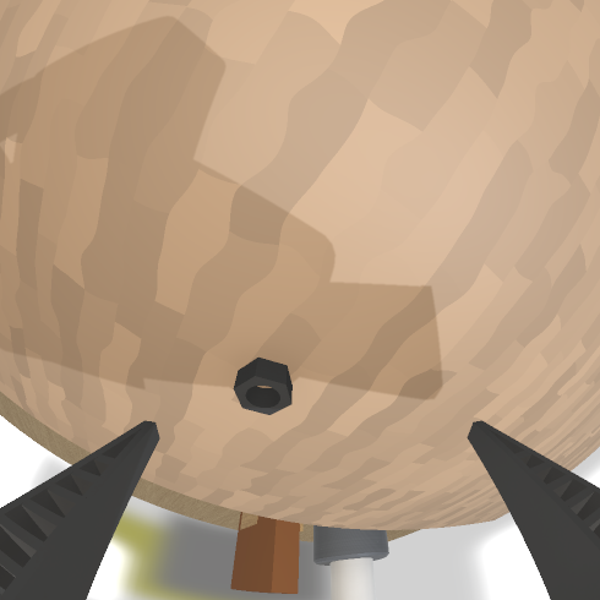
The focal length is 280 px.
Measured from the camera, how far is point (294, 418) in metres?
0.098

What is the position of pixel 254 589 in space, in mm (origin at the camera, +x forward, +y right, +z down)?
(1032, -252, 1769)

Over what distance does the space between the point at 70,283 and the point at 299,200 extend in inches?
3.04

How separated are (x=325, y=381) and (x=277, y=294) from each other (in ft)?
0.115

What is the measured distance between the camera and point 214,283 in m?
0.071

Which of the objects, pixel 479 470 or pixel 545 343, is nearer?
pixel 545 343

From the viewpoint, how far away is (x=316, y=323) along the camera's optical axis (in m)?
0.077

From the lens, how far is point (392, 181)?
0.058 m

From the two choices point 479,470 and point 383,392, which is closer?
point 383,392

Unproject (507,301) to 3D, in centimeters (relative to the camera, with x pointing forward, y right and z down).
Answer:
(7.4, 6.7, 0.0)

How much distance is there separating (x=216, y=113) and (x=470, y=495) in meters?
0.287

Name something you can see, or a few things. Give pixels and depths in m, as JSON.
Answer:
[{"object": "nut", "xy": [263, 396], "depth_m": 0.087}]

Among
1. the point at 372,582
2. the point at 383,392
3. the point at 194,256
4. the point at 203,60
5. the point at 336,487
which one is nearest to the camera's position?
the point at 203,60

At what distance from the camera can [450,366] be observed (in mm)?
86

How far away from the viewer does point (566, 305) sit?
2.92 inches

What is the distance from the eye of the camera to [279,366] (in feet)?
0.271

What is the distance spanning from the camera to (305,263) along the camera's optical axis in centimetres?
6.8

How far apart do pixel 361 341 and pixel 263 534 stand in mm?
1984
